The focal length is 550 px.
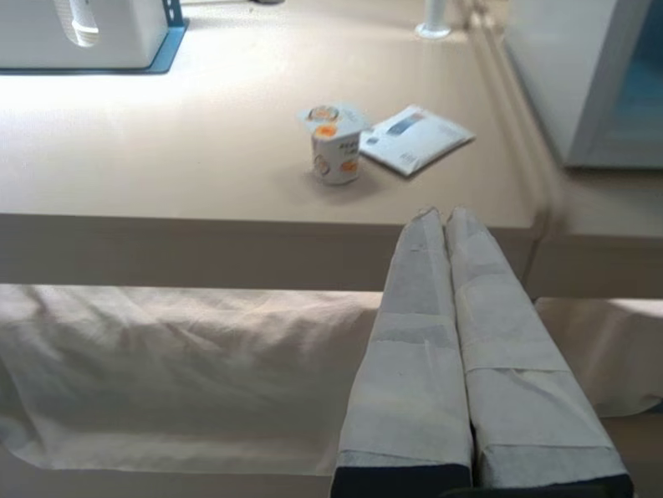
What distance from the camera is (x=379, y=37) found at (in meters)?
0.86

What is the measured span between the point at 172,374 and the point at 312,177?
0.46m

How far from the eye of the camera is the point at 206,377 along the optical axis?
86.7cm

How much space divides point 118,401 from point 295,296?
0.33m

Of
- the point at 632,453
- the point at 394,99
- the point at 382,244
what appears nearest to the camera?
the point at 382,244

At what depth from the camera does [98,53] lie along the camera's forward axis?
29.42 inches

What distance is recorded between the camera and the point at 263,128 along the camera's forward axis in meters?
0.65

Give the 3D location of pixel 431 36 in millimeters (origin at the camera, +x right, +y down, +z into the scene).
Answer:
(161, -340, 862)

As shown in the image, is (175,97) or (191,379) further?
(191,379)

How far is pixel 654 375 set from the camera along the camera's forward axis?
81.2 cm

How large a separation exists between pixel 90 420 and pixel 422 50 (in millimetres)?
782

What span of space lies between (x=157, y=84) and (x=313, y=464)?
605 millimetres

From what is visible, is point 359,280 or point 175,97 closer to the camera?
point 359,280

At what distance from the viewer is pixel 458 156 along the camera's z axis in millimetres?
604

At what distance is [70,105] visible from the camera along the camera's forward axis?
0.69m

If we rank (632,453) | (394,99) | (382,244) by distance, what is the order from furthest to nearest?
(632,453), (394,99), (382,244)

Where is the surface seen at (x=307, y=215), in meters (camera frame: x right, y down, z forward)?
(-0.022, -0.032, 0.530)

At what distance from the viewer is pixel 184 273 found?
1.908ft

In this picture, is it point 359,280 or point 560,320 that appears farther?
point 560,320

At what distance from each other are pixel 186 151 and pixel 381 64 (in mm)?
329

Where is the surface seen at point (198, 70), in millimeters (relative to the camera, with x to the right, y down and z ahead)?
(-178, -242, 767)

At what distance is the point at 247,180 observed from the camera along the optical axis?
0.57 meters

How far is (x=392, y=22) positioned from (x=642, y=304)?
601 millimetres
